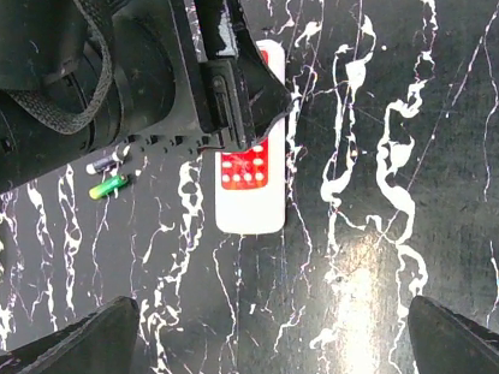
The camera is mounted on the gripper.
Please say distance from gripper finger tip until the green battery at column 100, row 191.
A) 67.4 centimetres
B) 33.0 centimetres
B
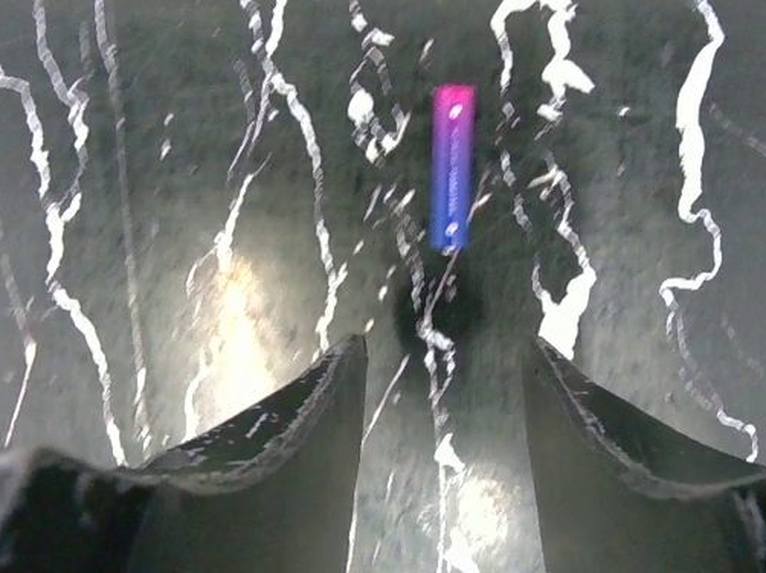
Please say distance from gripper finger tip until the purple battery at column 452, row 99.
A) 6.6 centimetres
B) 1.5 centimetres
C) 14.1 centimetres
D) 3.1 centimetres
A
